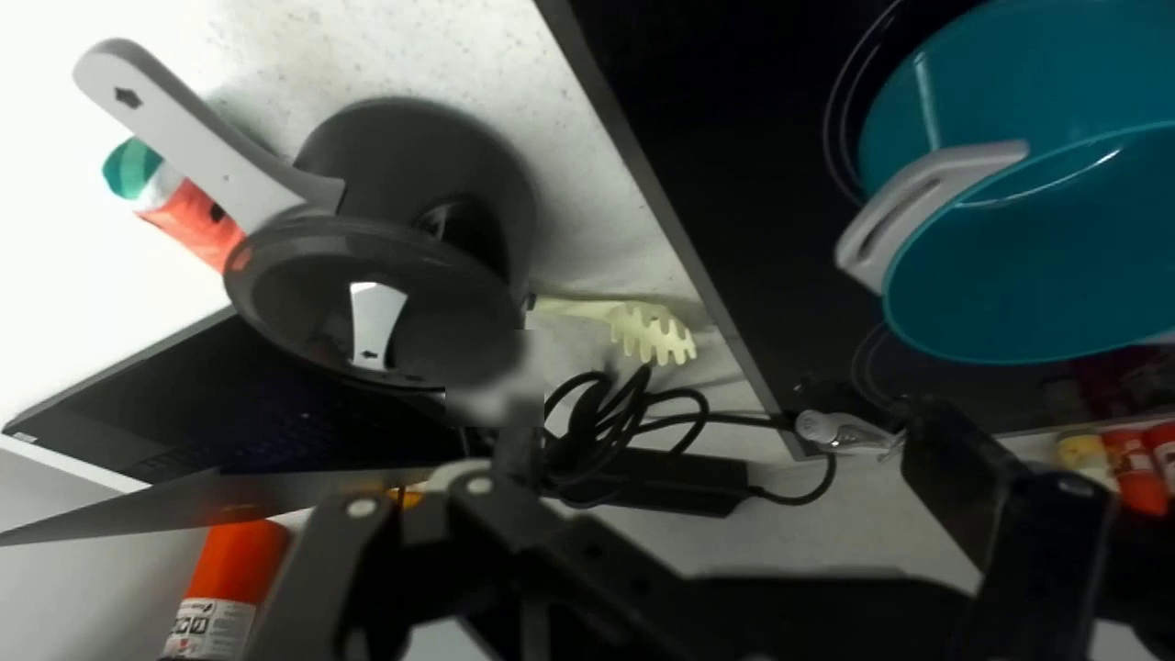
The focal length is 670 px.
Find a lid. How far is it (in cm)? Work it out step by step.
Position in the image: (361, 295)
Edges: (228, 266), (519, 336)
Span in the image = √((519 - 228)² + (336 - 266)²) = 299 px
Real span ≈ 10.7 cm
Distance = focal length × real span / span in the image = 670 × 10.7 / 299 = 24.0 cm
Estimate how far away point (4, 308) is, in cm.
43.1
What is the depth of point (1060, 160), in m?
0.263
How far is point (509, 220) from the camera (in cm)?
28.2
